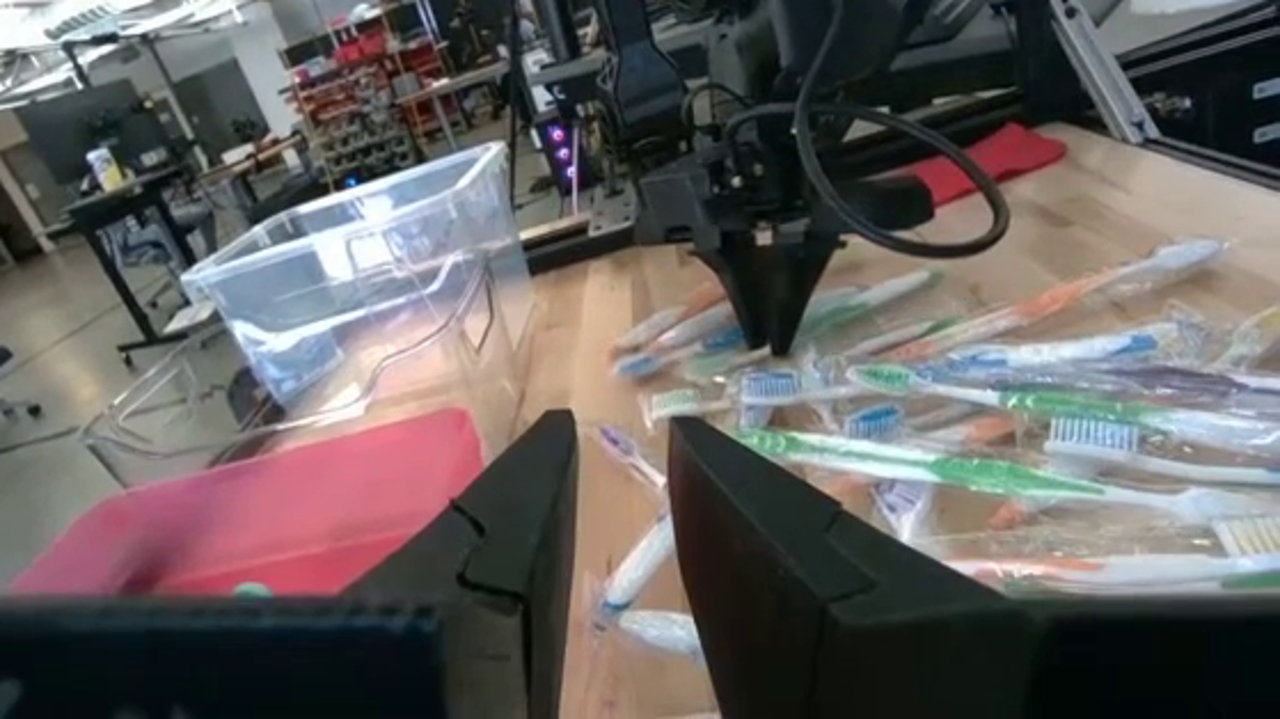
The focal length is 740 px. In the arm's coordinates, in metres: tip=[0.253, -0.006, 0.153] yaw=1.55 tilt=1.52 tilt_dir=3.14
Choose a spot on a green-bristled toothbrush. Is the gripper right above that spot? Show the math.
Green-bristled toothbrush: pixel (1237, 433)
Spot straight below the gripper: below the picture
Offset right in the picture ≈ 0.175 m
Offset up in the picture ≈ 0.110 m
Picture right, in the arm's axes = (cos(yaw), sin(yaw)) = (cos(1.55), sin(1.55)) = (0.021, 1.000)
Picture up, in the arm's axes = (-sin(yaw), cos(yaw)) = (-1.000, 0.021)
Move = offset right × picture right + offset up × picture up = 0.175 × (0.021, 1.000) + 0.110 × (-1.000, 0.021) = (-0.106, 0.177) m
Target = tip + move = (0.253, -0.006) + (-0.106, 0.177) = (0.147, 0.171) m
Distance to move = √((-0.106)² + 0.177²) = 0.206 m
Lined up (within 0.02 m)? 0.206 ≥ 0.02, so no
